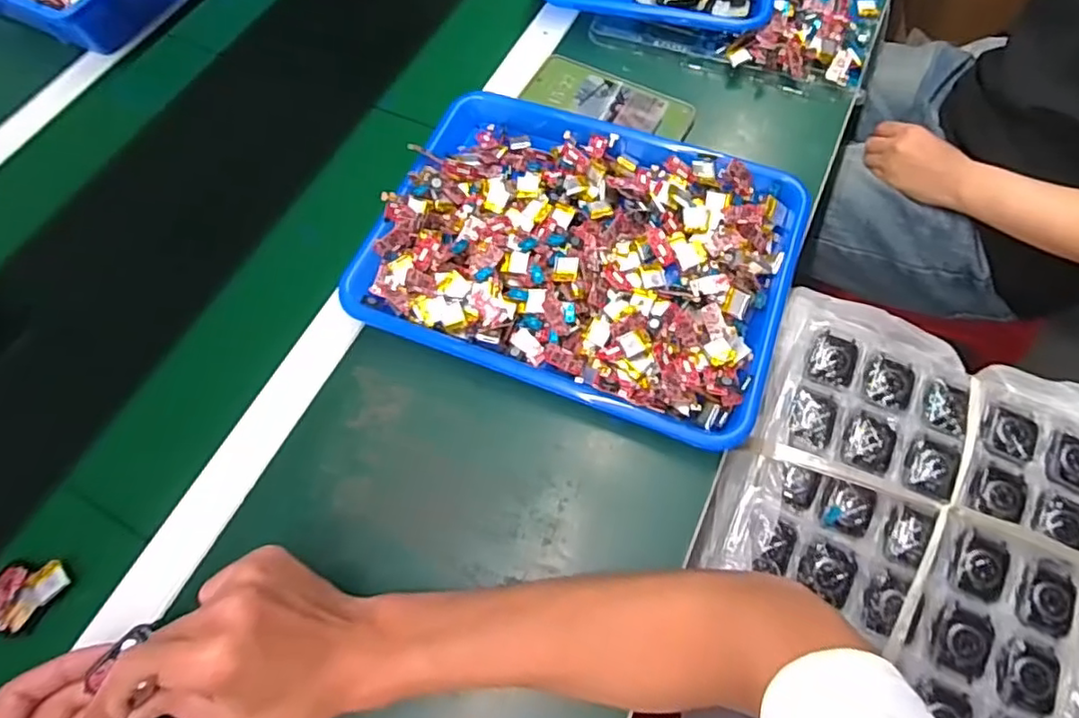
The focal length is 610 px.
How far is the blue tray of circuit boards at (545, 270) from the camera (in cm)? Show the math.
Edge pixels: (384, 195), (775, 340)
Physical size: about 33.9 cm
Size in pixels = sqrt((775 - 384)^2 + (340 - 195)^2) = 417 px
Distance from the camera = focal length * physical size / size in pixels = 610 * 33.9 / 417 = 49.6 cm
